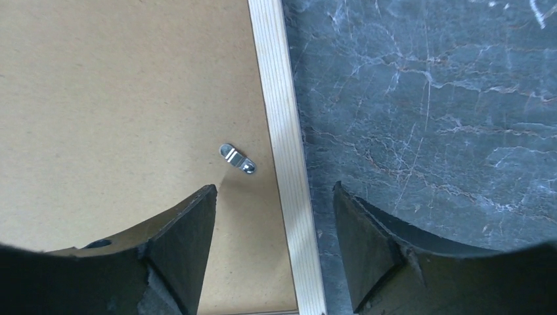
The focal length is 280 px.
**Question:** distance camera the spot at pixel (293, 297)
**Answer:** about 7.0 inches

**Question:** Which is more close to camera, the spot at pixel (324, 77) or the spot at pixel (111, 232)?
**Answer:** the spot at pixel (324, 77)

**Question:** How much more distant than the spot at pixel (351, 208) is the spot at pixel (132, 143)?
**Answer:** about 2.4 inches

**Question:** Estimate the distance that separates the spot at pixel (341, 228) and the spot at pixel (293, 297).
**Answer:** about 3.0 inches

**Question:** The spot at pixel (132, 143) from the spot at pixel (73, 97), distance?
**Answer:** about 1.8 inches

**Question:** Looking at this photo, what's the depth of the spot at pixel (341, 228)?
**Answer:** about 5.1 inches

